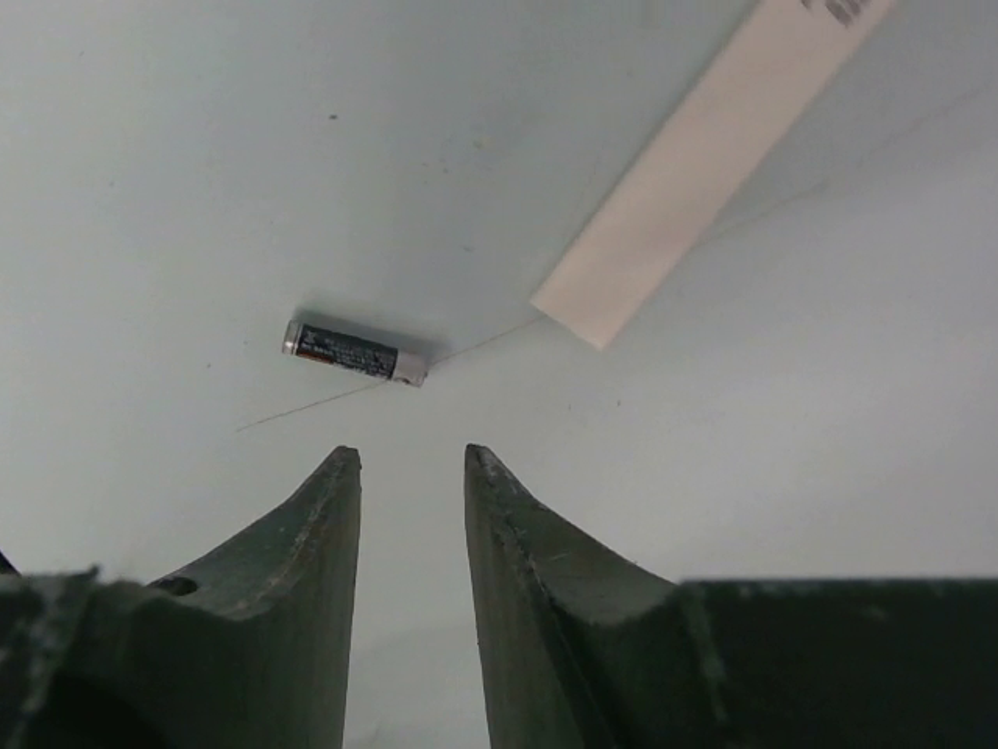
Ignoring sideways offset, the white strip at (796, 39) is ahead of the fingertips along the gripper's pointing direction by 9 centimetres.
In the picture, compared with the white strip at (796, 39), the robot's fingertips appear lower.
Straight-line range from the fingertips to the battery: 6 centimetres.
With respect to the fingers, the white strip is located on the right.
